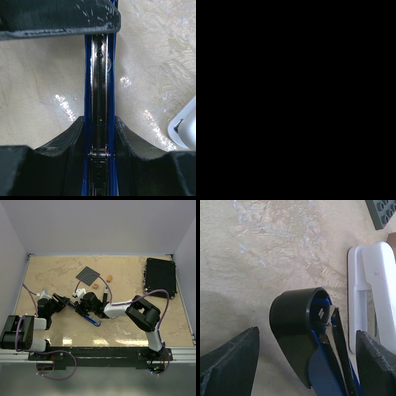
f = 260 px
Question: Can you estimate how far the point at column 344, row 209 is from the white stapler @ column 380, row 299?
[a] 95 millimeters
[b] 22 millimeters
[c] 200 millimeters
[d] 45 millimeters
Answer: a

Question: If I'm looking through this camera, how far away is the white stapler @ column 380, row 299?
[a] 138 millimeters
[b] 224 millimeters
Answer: b

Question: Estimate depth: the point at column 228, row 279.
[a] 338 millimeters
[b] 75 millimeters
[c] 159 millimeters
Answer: c

